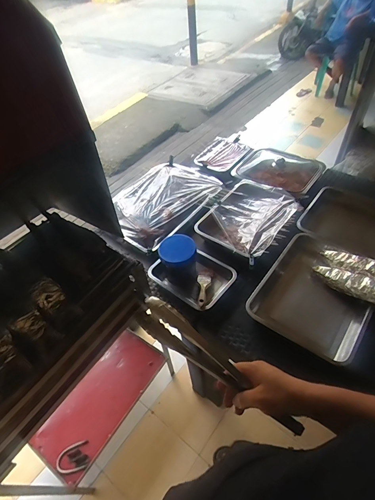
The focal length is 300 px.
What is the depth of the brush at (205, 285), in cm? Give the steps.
Opposite edges: (210, 270), (199, 306)
Physical span parallel to the image plane ≈ 12.2 cm
Span in the image = √((210 − 199)² + (306 − 270)²) = 38 px
Depth = focal length × physical span ÷ span in the image = 300 × 12.2 ÷ 38 = 96.3 cm
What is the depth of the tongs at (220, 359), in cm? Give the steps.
Opposite edges: (145, 309), (302, 433)
Physical span parallel to the image plane ≈ 34.4 cm
Span in the image = √((302 − 145)² + (433 − 309)²) = 200 px
Depth = focal length × physical span ÷ span in the image = 300 × 34.4 ÷ 200 = 51.6 cm
